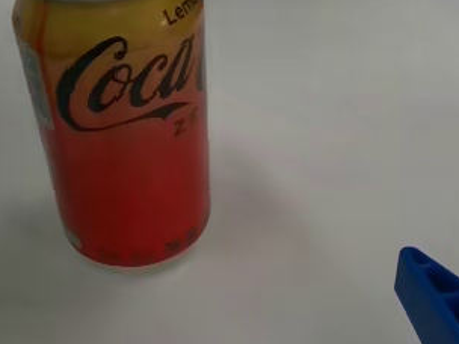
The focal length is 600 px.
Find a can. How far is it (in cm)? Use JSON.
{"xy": [113, 65], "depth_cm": 18.3}
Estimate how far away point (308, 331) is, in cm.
21.7
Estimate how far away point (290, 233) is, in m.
0.256
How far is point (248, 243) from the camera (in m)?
0.252
